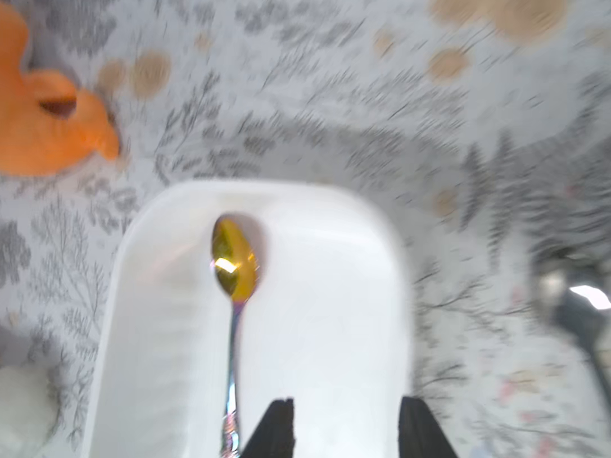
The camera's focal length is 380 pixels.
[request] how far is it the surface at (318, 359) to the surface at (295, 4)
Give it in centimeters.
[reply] Approx. 22.6 centimeters
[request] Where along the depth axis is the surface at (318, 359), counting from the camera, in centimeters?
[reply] Approx. 23.3 centimeters
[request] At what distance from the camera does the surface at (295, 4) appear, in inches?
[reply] Approx. 10.4 inches
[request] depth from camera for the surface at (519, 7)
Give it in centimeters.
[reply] Approx. 20.4 centimeters
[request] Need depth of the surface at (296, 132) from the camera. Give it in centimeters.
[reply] Approx. 25.6 centimeters
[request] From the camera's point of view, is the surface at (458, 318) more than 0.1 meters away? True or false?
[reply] True
